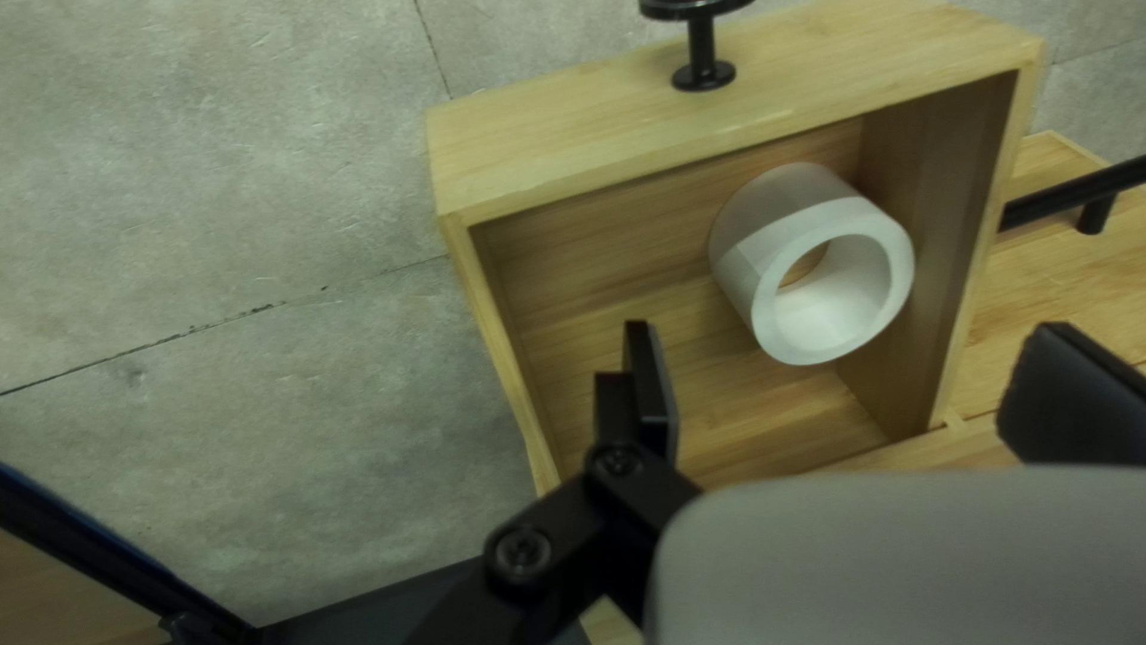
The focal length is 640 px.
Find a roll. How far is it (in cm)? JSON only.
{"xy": [797, 209], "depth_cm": 21.6}
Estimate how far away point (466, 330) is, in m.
0.369
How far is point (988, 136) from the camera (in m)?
0.175
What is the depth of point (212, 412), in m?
0.367
